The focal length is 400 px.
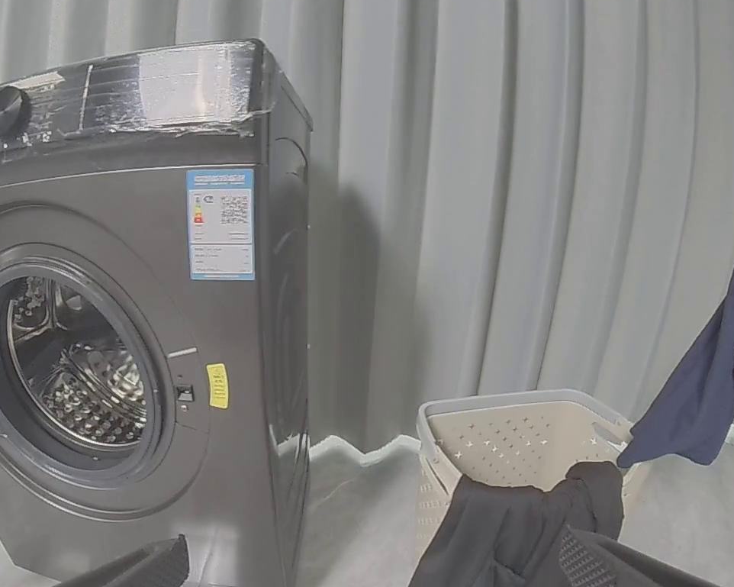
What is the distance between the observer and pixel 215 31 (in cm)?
77.6

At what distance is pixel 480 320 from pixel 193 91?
2.694 feet

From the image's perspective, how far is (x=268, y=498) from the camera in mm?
461

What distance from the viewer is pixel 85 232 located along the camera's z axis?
385mm

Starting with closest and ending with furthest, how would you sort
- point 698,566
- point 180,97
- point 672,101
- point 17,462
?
1. point 180,97
2. point 17,462
3. point 698,566
4. point 672,101

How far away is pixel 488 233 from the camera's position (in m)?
0.92

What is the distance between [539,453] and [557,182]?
0.63 metres

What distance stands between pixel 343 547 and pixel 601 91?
126.3 cm

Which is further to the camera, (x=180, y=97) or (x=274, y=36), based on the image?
(x=274, y=36)

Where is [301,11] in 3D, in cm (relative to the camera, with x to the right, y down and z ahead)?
(-14.2, -62.4, 77.7)

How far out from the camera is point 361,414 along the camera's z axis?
102.9cm

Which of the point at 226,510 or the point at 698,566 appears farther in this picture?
the point at 698,566

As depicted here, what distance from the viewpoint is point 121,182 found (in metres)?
0.36

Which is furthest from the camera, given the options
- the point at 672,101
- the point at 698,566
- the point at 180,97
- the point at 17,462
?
the point at 672,101

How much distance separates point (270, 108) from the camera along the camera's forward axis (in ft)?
1.21

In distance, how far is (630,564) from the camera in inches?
2.51

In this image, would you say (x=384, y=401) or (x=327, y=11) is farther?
(x=384, y=401)

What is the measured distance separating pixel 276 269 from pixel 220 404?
0.558 feet

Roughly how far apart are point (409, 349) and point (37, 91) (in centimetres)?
94.4

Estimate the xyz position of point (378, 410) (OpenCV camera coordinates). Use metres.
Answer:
(0.030, 0.311, 1.029)

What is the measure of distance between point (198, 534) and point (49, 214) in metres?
0.46

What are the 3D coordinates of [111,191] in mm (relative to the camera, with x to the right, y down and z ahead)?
(-264, -112, 368)

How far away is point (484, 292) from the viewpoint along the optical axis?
0.97 m
